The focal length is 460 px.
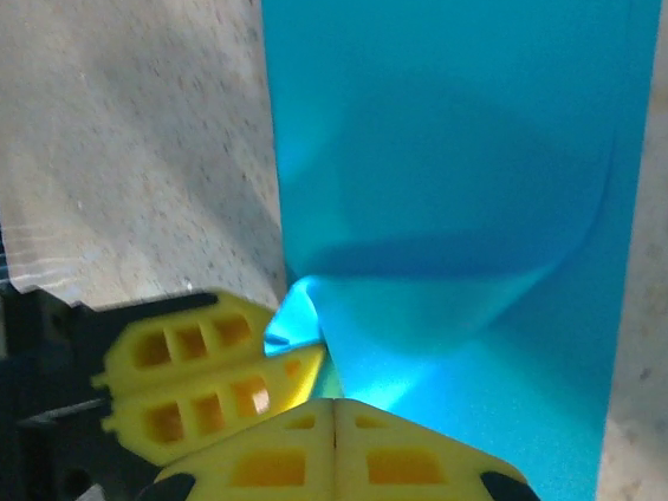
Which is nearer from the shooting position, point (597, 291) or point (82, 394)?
point (597, 291)

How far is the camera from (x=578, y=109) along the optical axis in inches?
3.47

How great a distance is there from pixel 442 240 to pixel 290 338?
0.056 m

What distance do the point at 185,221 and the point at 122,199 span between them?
0.075m

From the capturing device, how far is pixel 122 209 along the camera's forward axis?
265 millimetres

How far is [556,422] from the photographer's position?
10.1cm

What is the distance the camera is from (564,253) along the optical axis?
0.311ft

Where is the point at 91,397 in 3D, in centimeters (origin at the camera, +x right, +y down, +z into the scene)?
(-6.2, 3.8, 11.6)

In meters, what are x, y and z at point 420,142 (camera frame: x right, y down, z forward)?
(0.021, -0.027, 0.115)

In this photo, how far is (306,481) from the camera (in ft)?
0.205

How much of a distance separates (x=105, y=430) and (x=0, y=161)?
20.52 inches

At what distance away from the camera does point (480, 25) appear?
9.9 cm

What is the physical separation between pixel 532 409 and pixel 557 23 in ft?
0.266

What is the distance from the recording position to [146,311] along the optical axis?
131 mm

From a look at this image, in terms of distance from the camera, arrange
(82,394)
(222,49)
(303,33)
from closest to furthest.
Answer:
(82,394)
(303,33)
(222,49)

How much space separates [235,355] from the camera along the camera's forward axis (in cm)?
13.4

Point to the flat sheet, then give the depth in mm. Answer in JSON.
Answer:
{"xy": [446, 141], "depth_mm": 110}

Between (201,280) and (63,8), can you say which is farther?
(63,8)
